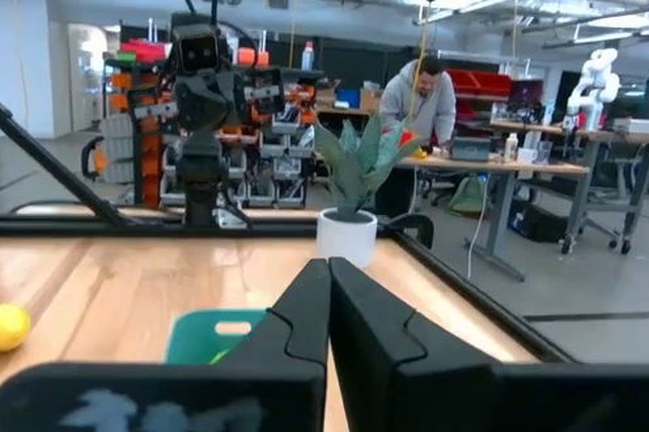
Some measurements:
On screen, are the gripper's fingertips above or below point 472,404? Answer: above
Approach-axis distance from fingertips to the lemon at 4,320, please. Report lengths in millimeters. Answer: 233
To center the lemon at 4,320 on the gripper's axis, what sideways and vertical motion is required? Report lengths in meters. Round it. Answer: 0.27 left, 0.19 down
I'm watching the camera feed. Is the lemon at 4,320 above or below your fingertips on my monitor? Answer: below
